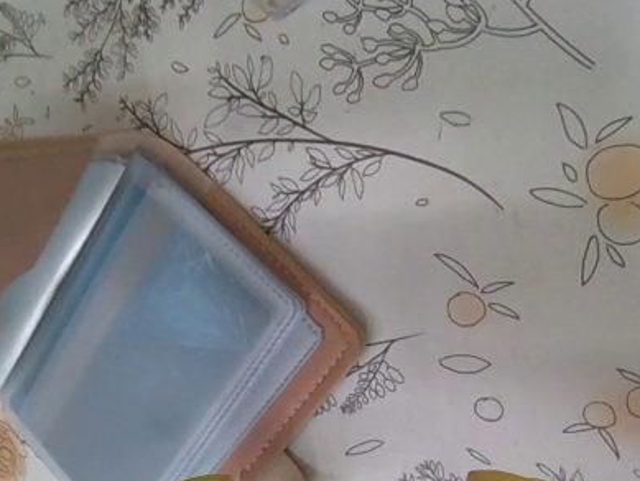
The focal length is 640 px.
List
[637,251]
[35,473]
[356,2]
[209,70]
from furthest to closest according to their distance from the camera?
1. [35,473]
2. [209,70]
3. [356,2]
4. [637,251]

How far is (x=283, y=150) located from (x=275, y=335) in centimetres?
4.5

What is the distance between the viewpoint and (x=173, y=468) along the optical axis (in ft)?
0.559

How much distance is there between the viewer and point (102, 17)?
0.605 ft

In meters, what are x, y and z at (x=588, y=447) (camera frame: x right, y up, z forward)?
(0.056, -0.043, 0.130)

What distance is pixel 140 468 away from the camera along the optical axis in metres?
0.174

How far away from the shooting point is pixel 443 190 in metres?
0.142

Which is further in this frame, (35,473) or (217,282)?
(35,473)

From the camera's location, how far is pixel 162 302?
0.167 metres

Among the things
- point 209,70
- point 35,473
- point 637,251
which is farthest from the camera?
point 35,473

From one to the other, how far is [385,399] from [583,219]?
0.061m

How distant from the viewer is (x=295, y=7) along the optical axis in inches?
6.13

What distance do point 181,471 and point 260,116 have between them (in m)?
0.095

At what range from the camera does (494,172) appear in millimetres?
136

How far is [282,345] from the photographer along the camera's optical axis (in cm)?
15.3

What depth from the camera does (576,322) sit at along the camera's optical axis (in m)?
0.130

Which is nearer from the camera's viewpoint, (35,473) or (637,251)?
(637,251)

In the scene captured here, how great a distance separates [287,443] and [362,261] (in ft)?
0.164

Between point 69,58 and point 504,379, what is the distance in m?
0.150

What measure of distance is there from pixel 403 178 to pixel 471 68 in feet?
0.091

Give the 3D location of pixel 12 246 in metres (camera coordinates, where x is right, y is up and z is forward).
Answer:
(-0.075, -0.001, 0.159)

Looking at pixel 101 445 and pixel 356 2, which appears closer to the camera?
pixel 356 2

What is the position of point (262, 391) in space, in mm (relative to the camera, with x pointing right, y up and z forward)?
(-14, -37, 157)
